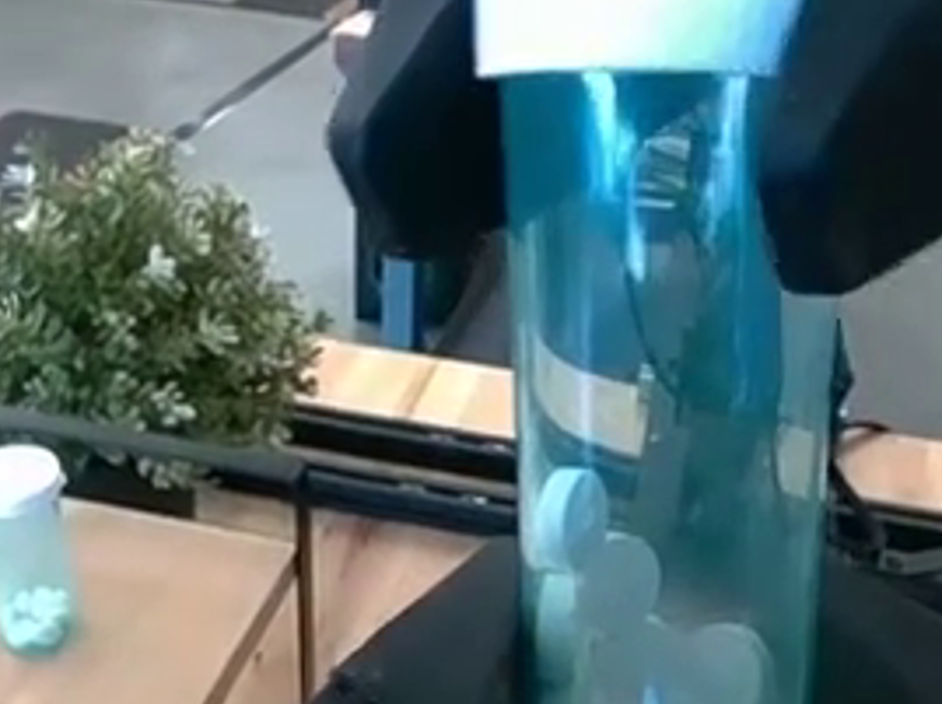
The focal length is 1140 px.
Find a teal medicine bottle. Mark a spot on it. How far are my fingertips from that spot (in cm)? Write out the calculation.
Where the fingertips would meet: at (673, 597), depth ≈ 11.0 cm
Teal medicine bottle: at (649, 425), depth ≈ 8.4 cm
Forward = object depth − fingertip depth = 8.4 − 11.0 = -2.6 cm
Right of the fingertips ≈ -0.4 cm
Down from the fingertips ≈ -1.7 cm
Total distance = √(forward² + right² + down²) = √((-2.6)² + (-0.4)² + (-1.7)²) = 3.1 cm
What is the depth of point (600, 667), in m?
0.088
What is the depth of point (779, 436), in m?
0.085
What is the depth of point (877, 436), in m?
0.767
